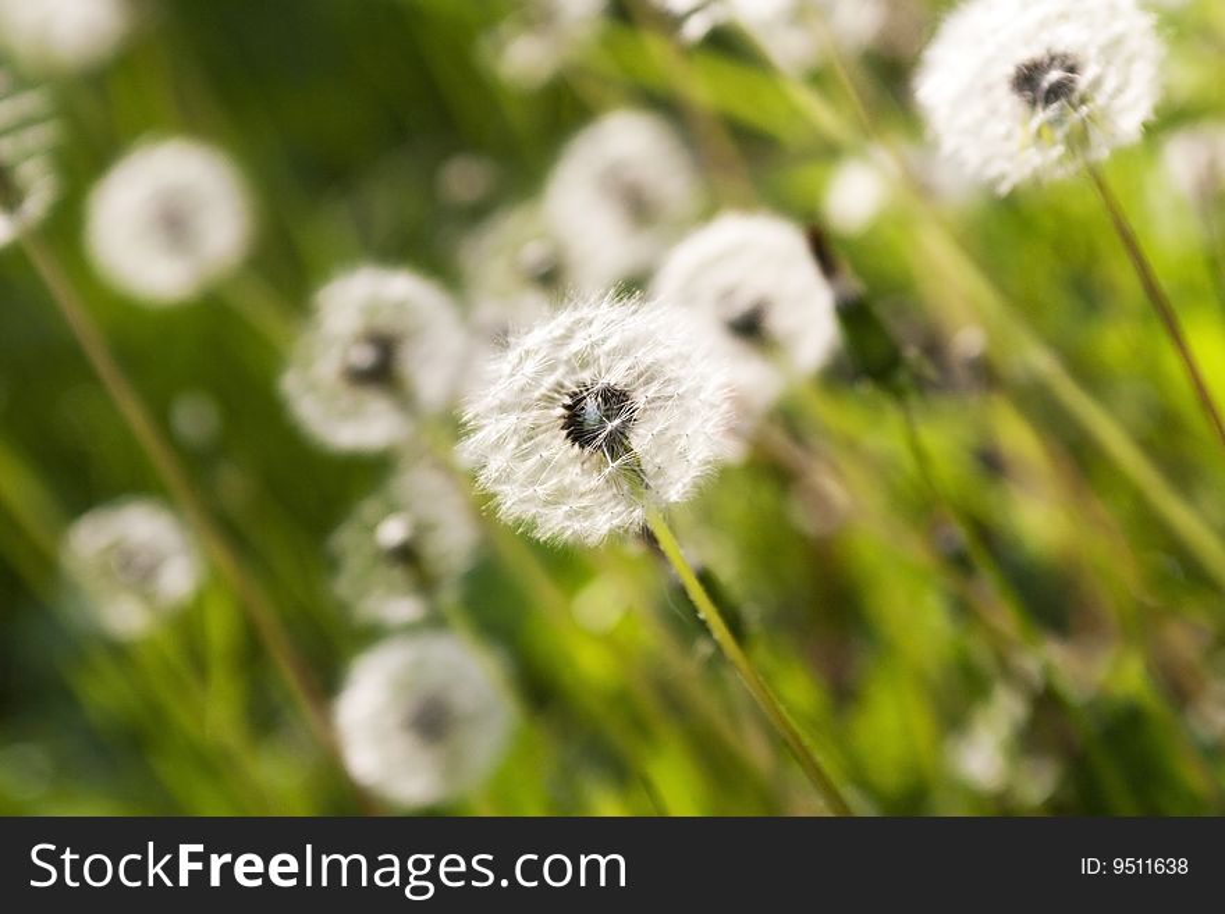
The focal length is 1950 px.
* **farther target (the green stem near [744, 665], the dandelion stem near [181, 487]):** The dandelion stem.
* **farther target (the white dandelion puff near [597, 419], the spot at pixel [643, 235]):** The spot at pixel [643, 235].
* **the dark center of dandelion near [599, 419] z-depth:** 31 centimetres.
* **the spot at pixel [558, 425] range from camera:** 31 centimetres.
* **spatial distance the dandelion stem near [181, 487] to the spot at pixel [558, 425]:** 14 centimetres.
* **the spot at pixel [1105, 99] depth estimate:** 32 centimetres.
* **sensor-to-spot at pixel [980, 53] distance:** 33 centimetres.
